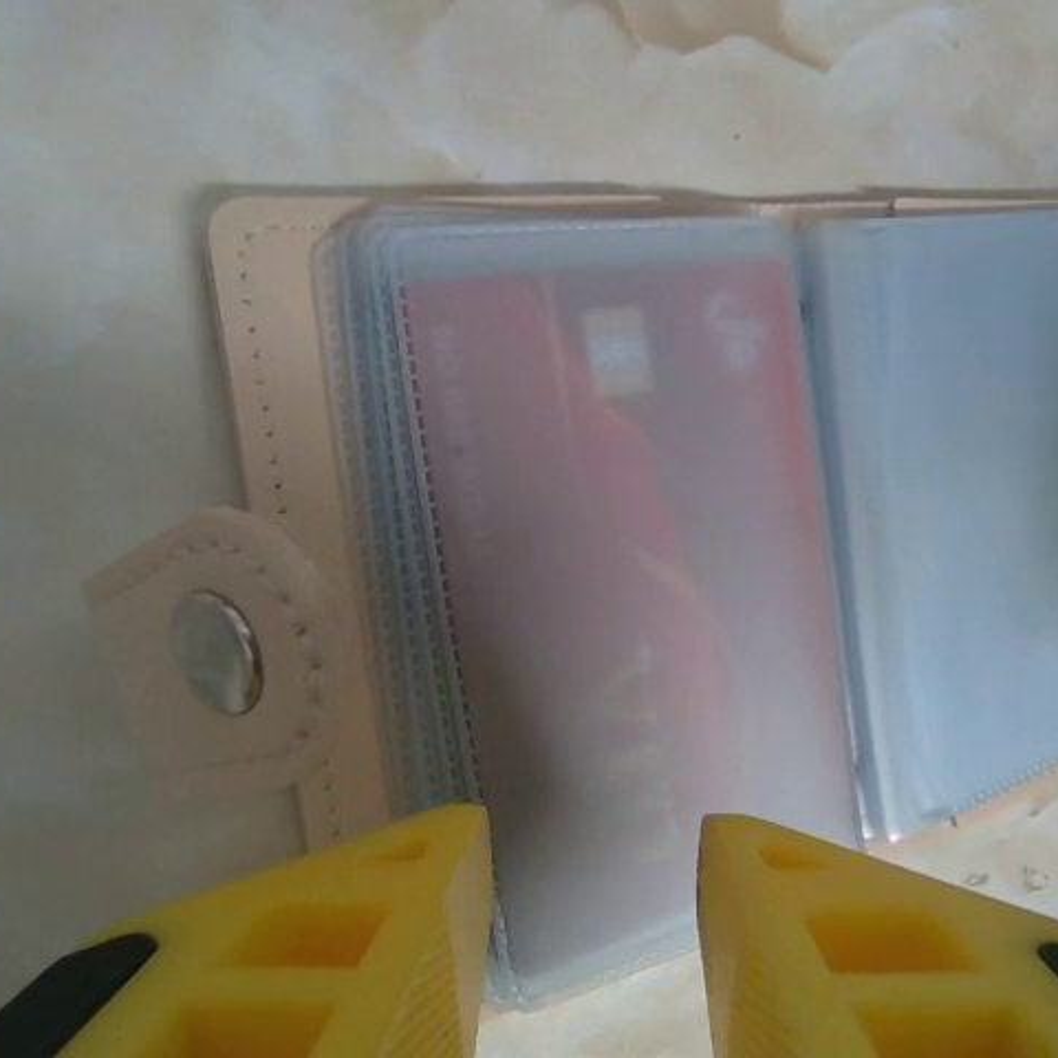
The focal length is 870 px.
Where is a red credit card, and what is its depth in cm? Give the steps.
Location: (627, 486)
Edges: (594, 270), (680, 912)
Apparent size = √((680 - 594)² + (912 - 270)²) = 648 px
Actual size ≈ 8.6 cm
Depth = focal length × actual size / apparent size = 870 × 8.6 / 648 = 11.5 cm
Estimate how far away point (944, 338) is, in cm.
13.6
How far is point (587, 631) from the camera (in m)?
0.111
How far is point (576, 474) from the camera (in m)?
0.110
